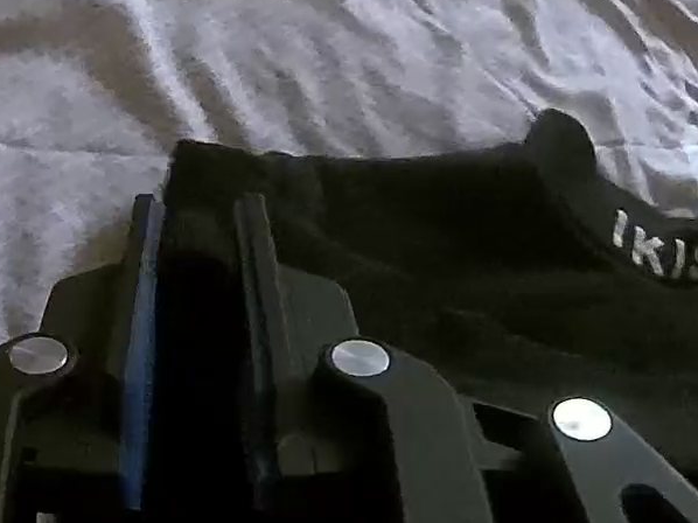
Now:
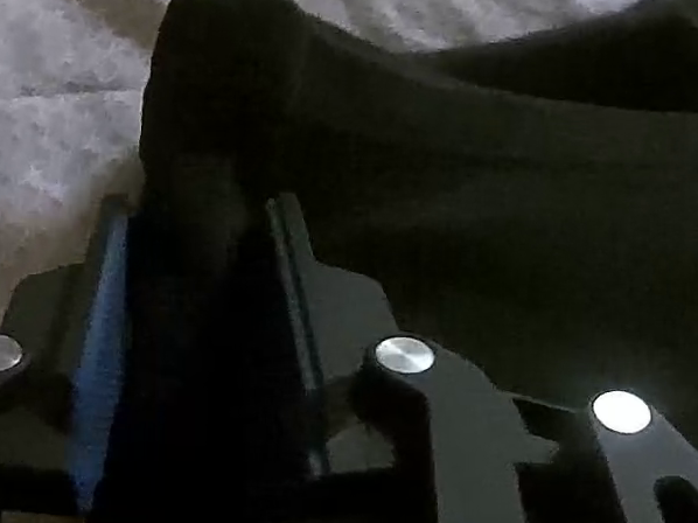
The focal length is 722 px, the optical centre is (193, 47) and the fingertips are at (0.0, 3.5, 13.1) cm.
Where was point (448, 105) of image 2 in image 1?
[342, 206]
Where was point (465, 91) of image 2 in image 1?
[362, 198]
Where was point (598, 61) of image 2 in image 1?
[459, 187]
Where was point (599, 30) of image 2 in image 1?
[463, 162]
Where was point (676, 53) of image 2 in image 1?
[519, 188]
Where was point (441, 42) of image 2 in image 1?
[352, 151]
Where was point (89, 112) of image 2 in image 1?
[100, 167]
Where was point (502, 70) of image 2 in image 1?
[390, 184]
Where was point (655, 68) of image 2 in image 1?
[503, 198]
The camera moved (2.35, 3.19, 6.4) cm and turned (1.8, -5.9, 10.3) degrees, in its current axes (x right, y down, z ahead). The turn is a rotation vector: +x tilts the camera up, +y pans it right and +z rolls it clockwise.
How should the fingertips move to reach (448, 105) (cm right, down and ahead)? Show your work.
Same point in image 1: (342, 206)
Lens distortion: small
With the camera's turn undone = (342, 206) rotated by (-1.8, 5.9, -10.3) degrees = (452, 198)
Disparity in y = 198 - 105 = 93 px
Pixels from centre = 198 - 47 = 151 px
Depth = (focal length * move down - pixels from centre * move ahead) / disparity = (722 * 3.19 - 151 * 6.4) / 93 = (2303.18 - 966.4) / 93 = 1336.78 / 93 = 14.4 cm
Right of the camera ≈ 5.3 cm
Down from the camera ≈ 1.2 cm
Offset = (right, down, depth) - fingertips = (5.3, 1.2, 14.4) - (0.0, 3.5, 13.1) = (5.3, -2.3, 1.3) cm
Would closing now pinch that exact spot? no
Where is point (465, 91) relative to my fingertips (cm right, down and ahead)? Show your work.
Same point in image 1: (362, 198)
Lens distortion: significant, but it mostly cancels in the depth
With the camera's turn undone = (362, 198) rotated by (-1.8, 5.9, -10.3) degrees = (471, 186)
Disparity in y = 186 - 91 = 95 px
Pixels from centre = 186 - 47 = 139 px
Depth = (focal length * move down - pixels from centre * move ahead) / disparity = (722 * 3.19 - 139 * 6.4) / 95 = (2303.18 - 889.6) / 95 = 1413.58 / 95 = 14.9 cm
Right of the camera ≈ 5.9 cm
Down from the camera ≈ 1.0 cm
Offset = (right, down, depth) - fingertips = (5.9, 1.0, 14.9) - (0.0, 3.5, 13.1) = (5.9, -2.5, 1.8) cm
Would closing now pinch that exact spot? no
